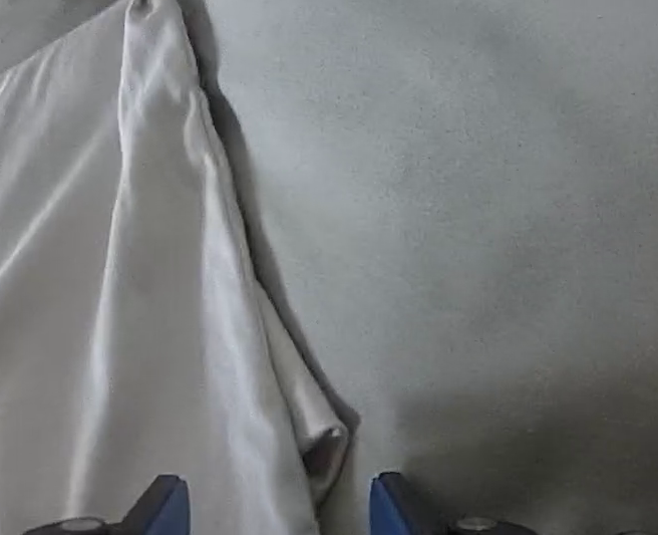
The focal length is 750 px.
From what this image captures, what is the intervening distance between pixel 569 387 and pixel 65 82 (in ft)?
0.780

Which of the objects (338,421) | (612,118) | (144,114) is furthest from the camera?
(144,114)

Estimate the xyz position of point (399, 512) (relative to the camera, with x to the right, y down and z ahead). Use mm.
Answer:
(11, 36, 106)

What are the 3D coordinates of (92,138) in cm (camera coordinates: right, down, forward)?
(-8.7, -4.9, 26.4)

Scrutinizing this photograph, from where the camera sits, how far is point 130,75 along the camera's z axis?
0.257 m

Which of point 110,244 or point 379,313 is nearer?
point 379,313

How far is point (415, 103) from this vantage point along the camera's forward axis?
0.173 meters

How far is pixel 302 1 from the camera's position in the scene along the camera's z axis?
0.688 ft

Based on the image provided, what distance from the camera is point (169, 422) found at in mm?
197

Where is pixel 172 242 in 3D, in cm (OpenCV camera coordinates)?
(-4.7, -0.8, 22.2)

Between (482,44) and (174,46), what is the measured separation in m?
0.126

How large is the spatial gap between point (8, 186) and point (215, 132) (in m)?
0.104

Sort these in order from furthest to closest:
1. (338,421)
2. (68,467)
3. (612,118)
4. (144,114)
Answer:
(144,114)
(68,467)
(338,421)
(612,118)

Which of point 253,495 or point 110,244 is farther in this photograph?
point 110,244

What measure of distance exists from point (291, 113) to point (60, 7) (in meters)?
0.194

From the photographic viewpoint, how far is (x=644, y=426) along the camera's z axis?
0.404 ft

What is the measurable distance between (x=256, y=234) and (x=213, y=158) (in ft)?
0.105

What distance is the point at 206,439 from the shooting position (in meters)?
0.189

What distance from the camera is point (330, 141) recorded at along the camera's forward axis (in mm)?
190

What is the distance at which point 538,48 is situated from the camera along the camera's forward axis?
0.502 ft

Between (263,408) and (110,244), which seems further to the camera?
(110,244)

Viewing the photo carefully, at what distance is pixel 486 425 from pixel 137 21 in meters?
0.207

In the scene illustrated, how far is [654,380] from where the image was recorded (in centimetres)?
12.3
